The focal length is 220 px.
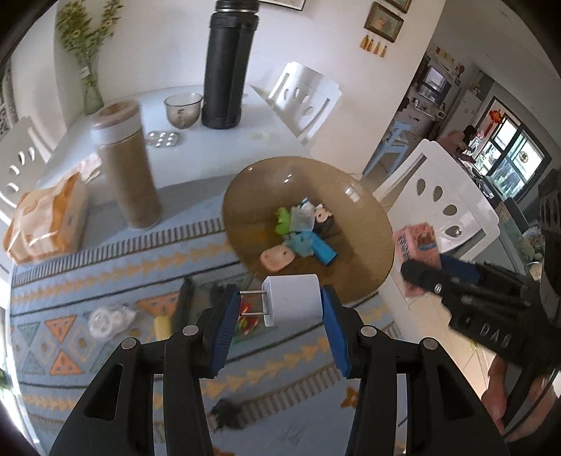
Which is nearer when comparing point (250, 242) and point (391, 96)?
point (250, 242)

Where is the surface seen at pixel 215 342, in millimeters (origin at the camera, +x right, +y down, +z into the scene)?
(-25, 42, 74)

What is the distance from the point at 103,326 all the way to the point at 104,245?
13.7 cm

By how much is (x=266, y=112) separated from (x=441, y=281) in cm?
70.3

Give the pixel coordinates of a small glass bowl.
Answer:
[183, 109]

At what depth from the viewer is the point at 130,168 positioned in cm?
21.4

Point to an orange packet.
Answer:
(49, 221)

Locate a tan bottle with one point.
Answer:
(130, 168)

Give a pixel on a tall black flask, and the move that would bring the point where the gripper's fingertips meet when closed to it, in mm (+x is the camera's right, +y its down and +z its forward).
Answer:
(228, 70), offset (-112, -403, 244)

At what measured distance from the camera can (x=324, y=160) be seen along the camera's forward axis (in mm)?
1457

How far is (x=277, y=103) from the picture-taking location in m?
0.77

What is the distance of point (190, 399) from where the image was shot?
4.5cm

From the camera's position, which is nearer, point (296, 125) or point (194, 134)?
point (194, 134)

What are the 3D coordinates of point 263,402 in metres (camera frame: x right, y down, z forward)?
(-0.017, 0.207, 0.206)

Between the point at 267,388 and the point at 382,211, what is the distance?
0.32 m

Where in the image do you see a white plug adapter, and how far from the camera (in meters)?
(295, 302), 0.109 meters

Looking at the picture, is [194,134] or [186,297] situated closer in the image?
[186,297]

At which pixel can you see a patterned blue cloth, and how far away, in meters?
[105,291], 0.232 meters

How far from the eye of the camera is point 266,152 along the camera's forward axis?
489 millimetres

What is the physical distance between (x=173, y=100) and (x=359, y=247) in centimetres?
56.7

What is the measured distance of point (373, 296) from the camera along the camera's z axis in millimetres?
323

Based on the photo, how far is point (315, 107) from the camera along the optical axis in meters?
0.62

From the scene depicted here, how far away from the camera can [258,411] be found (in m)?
0.20
